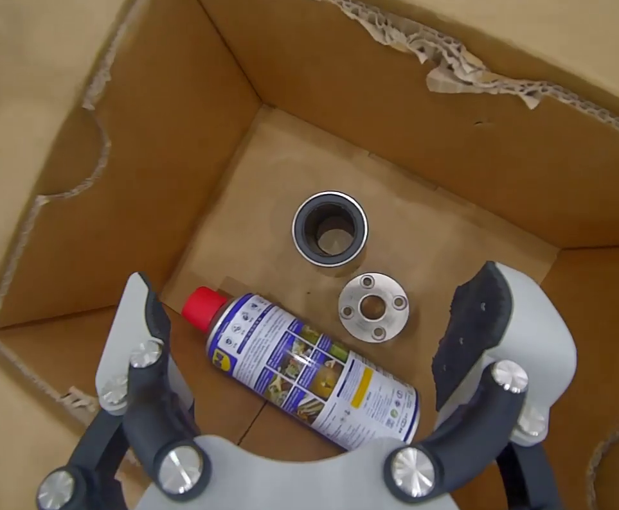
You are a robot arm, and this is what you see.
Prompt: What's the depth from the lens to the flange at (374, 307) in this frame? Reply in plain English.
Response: It's roughly 0.246 m from the lens.

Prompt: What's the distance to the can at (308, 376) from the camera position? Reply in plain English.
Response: The depth is 0.210 m.

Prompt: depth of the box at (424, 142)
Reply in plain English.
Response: Around 0.200 m.

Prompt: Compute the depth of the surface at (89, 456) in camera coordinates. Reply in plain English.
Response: Roughly 0.070 m from the viewpoint.

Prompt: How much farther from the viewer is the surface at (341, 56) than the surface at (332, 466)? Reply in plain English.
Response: Roughly 0.102 m.

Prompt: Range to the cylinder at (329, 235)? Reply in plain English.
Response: The depth is 0.266 m.

